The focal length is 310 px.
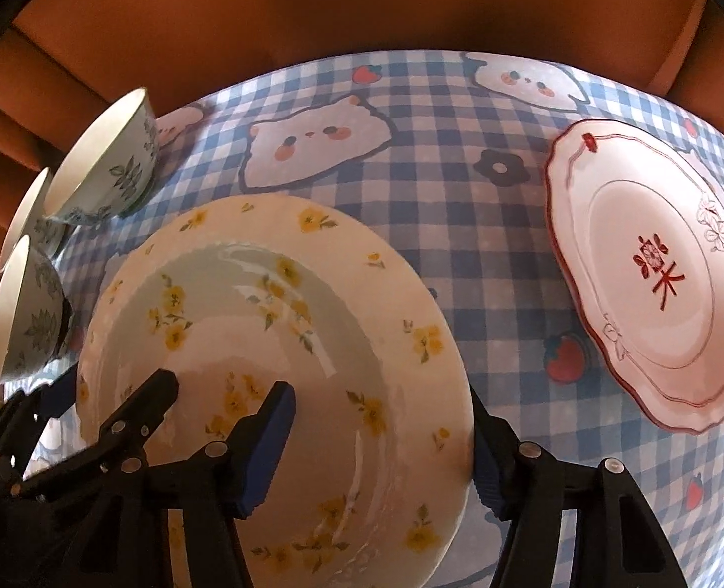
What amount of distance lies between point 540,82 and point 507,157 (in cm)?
11.2

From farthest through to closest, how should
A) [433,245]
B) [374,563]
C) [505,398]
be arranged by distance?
[433,245]
[505,398]
[374,563]

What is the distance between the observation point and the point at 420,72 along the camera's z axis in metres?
0.191

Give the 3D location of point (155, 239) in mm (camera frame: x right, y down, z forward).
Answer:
(-109, -30, 134)

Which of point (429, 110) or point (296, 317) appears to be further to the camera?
point (429, 110)

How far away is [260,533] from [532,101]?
1.012 ft

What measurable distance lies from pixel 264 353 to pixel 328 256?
0.172ft

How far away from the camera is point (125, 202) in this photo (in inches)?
6.80

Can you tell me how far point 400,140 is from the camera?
16.8 cm

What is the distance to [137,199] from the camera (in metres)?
0.193

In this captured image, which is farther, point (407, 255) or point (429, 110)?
point (429, 110)

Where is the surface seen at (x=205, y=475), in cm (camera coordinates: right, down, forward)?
(-3.9, 4.4, 5.9)

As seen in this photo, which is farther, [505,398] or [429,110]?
[429,110]

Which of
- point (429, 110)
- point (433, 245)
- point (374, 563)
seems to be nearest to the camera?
point (374, 563)

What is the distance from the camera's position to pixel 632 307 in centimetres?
11.4

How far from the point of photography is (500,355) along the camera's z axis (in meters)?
0.120

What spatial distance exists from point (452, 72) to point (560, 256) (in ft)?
0.598

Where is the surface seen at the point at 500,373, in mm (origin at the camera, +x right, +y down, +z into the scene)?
(59, 33, 118)

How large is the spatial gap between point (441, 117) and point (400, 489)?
0.661 feet

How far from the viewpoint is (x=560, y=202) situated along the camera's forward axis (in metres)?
0.105

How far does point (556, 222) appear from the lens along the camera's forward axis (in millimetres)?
101

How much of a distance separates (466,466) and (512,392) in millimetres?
50

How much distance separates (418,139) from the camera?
0.167m
